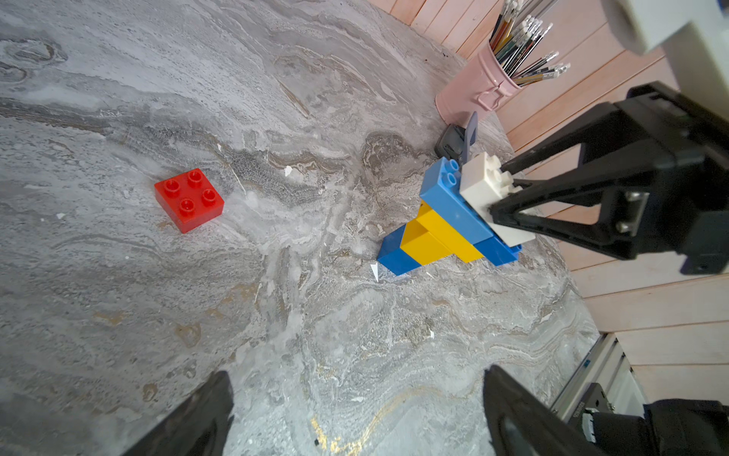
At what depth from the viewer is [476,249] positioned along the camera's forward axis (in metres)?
0.20

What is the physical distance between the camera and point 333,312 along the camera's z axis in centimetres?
22.7

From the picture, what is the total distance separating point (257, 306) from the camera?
197 millimetres

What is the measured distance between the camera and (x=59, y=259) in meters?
0.15

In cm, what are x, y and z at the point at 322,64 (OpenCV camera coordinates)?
(-4.7, -21.1, 34.1)

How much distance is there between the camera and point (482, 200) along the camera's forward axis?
0.571 ft

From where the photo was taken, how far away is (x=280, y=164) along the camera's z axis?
253 mm

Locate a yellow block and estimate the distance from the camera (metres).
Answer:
(446,225), 0.200 metres

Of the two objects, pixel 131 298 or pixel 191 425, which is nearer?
pixel 191 425

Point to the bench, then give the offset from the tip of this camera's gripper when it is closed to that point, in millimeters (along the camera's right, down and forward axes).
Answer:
[315, 355], offset (-34, 42, 111)

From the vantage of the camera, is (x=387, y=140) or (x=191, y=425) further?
(x=387, y=140)

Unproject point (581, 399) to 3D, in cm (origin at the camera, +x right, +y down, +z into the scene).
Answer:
(34.4, 23.8, 39.0)

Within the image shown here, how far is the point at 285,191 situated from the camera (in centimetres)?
24.4

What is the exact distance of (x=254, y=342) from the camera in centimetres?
18.6

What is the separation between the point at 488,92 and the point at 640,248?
357 millimetres

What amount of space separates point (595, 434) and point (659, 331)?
1.084ft

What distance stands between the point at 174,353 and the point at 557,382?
488 mm

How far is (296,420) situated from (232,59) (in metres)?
0.32

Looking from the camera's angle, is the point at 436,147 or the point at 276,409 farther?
the point at 436,147
